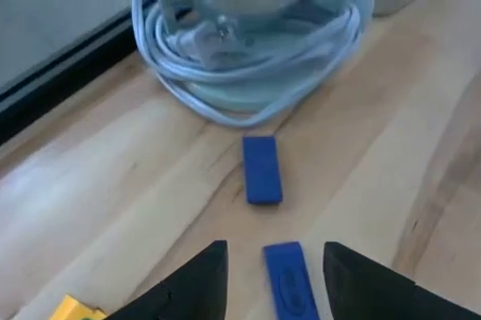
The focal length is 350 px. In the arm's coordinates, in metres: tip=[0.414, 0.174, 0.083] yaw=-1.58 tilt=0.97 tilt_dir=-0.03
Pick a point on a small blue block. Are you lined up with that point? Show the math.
Small blue block: at (285, 260)
Where the gripper would land if lowered vertically: (262, 312)
Gap right in the picture ≈ 0.012 m
Gap up in the picture ≈ 0.024 m
Picture right, in the arm's axes = (cos(yaw), sin(yaw)) = (cos(-1.58), sin(-1.58)) = (-0.009, -1.000)
Picture up, in the arm's axes = (-sin(yaw), cos(yaw)) = (1.000, -0.009)
Move = gap right * picture right + gap up * picture up = 0.012 * (-0.009, -1.000) + 0.024 * (1.000, -0.009) = (0.024, -0.012) m
New position = tip + move = (0.414, 0.174) + (0.024, -0.012) = (0.438, 0.162) m
Length of the move = sqrt(0.024^2 + (-0.012)^2) = 0.027 m
Lined up (within 0.02 m)? 0.027 >= 0.02, so no
